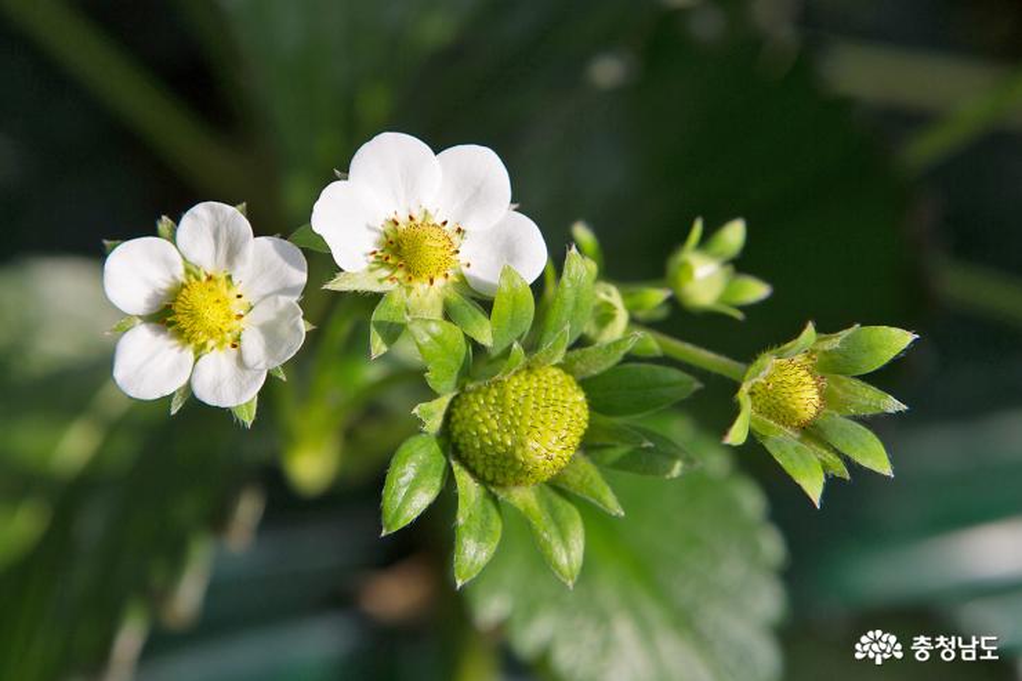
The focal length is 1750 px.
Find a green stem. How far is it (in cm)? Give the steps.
Pixel: (696, 355)
Edges: (633, 328), (745, 375)
Apparent span = sqrt((745 - 633)^2 + (375 - 328)^2) = 121 px
Actual span ≈ 1.5 cm
Depth = focal length * actual span / apparent span = 1750 * 1.5 / 121 = 21.7 cm
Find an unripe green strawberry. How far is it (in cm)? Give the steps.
Pixel: (519, 426)
Edges: (455, 449), (586, 404)
Apparent span = sqrt((586 - 455)^2 + (449 - 404)^2) = 139 px
Actual span ≈ 1.6 cm
Depth = focal length * actual span / apparent span = 1750 * 1.6 / 139 = 20.1 cm
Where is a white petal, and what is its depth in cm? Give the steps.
Pixel: (397, 171)
Edges: (357, 151), (435, 192)
Apparent span = sqrt((435 - 357)^2 + (192 - 151)^2) = 88 px
Actual span ≈ 1.0 cm
Depth = focal length * actual span / apparent span = 1750 * 1.0 / 88 = 19.9 cm
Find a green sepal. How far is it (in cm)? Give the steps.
Pixel: (474, 525)
Edges: (467, 468), (474, 576)
Apparent span = sqrt((474 - 467)^2 + (576 - 468)^2) = 108 px
Actual span ≈ 1.2 cm
Depth = focal length * actual span / apparent span = 1750 * 1.2 / 108 = 19.4 cm
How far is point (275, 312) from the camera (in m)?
0.201
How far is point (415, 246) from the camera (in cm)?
20.3
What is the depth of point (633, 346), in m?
0.203
